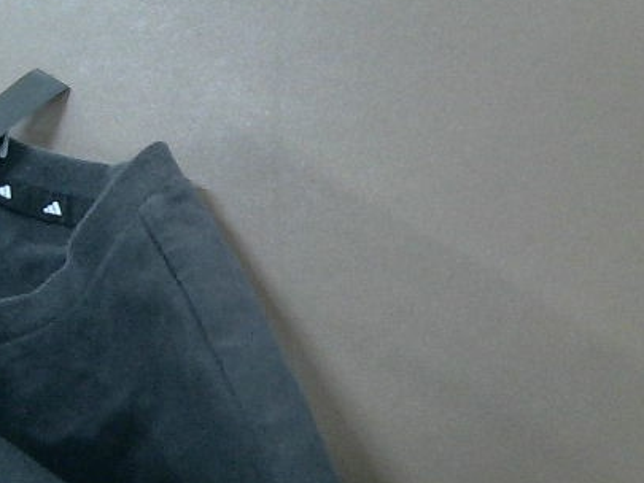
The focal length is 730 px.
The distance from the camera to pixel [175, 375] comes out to 0.213 metres.
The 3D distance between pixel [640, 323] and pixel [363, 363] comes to 0.076 metres.
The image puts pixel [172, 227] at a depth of 0.224 metres.
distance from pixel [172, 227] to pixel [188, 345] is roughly 0.037 metres
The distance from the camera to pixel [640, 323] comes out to 0.204 metres.
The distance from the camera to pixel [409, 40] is 0.241 metres.
